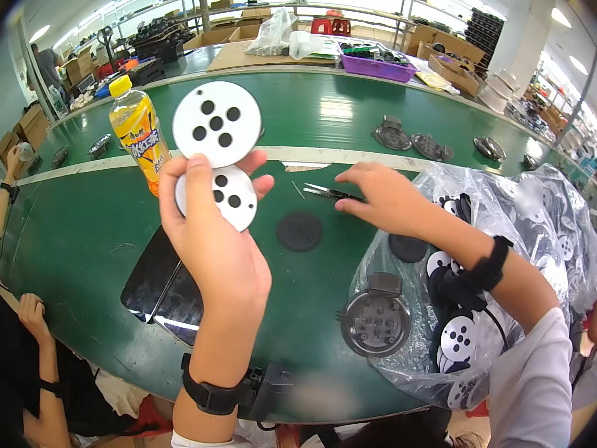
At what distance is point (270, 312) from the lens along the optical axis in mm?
268

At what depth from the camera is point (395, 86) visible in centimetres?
66.2

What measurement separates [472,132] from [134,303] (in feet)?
4.329

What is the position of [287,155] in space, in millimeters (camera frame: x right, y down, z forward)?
(-20, -122, 399)

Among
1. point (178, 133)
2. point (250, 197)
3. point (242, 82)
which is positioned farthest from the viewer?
point (242, 82)

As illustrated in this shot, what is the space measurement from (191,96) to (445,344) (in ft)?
1.220

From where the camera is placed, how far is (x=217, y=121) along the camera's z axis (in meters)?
0.143

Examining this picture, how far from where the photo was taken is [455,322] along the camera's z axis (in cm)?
23.3

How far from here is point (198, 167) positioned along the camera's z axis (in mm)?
134

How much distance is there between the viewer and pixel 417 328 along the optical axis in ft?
0.824

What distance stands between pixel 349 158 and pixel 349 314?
0.892ft

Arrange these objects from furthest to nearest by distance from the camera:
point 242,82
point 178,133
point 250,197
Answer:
point 242,82 > point 250,197 > point 178,133

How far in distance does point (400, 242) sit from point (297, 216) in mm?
156

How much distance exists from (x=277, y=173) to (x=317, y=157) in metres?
0.080

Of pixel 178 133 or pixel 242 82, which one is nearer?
pixel 178 133

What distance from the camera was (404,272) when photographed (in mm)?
292

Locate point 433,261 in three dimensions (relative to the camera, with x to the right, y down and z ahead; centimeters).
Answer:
(19.8, 5.6, 29.5)

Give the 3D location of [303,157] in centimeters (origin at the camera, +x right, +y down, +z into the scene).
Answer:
(0.9, -11.8, 39.7)

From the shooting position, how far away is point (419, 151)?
0.442m

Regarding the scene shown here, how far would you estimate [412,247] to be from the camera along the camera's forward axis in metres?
0.310

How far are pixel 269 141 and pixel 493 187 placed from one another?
141.4 centimetres

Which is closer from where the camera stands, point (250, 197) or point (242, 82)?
point (250, 197)
